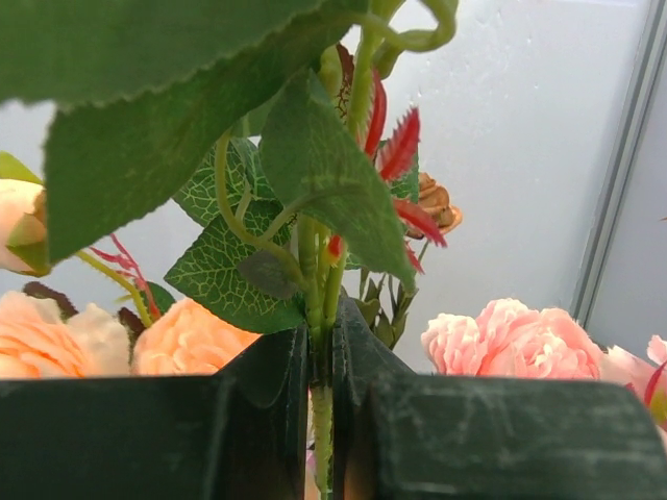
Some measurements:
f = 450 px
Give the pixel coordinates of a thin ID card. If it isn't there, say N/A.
N/A
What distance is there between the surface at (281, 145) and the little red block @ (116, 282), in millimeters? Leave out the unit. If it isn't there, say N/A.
N/A
Point to a leafy stem. If it isn't there, say N/A.
(321, 271)
